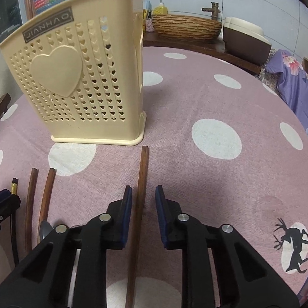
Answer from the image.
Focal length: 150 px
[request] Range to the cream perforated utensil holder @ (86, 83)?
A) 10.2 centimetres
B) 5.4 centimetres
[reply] A)
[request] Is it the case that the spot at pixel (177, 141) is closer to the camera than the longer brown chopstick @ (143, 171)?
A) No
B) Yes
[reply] A)
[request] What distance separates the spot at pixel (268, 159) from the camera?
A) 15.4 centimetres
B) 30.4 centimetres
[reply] A)
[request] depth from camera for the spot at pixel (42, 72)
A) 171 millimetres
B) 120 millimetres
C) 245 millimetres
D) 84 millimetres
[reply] D)
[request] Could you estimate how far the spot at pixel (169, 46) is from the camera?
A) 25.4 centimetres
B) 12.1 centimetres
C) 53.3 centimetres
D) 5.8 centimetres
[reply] C)
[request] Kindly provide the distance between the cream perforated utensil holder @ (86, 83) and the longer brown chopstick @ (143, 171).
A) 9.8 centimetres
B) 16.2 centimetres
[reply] A)
